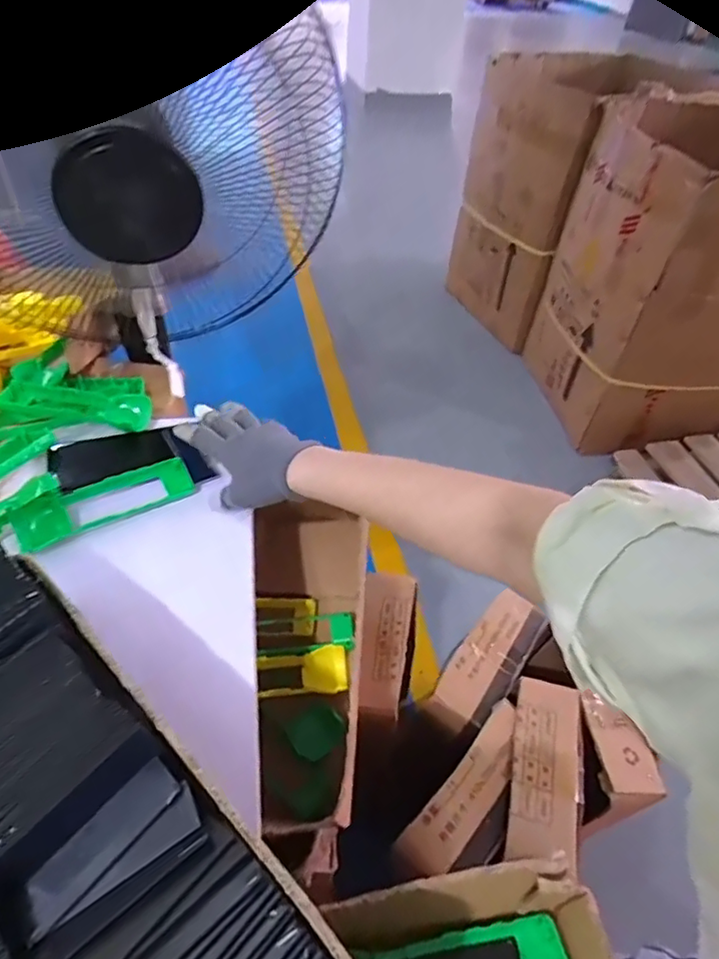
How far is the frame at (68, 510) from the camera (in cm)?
55.3
